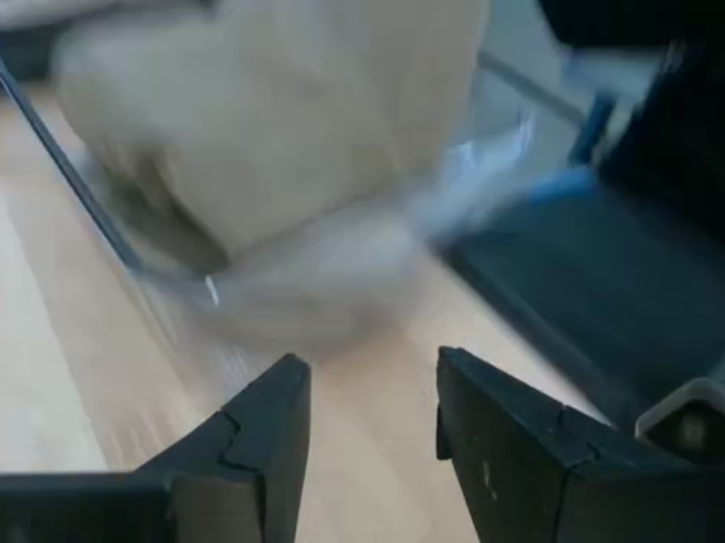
A string stretched from point (461,512) to point (559,493) would measure 14 centimeters.
Relative to the camera, point (559,493) sits at a depth of 6 centimeters.
Measured from the camera, point (117,264) is 24 centimeters away.
The depth of point (298,432) is 8 centimeters.
The estimated depth of point (3,252) from the camera is 24 centimeters.
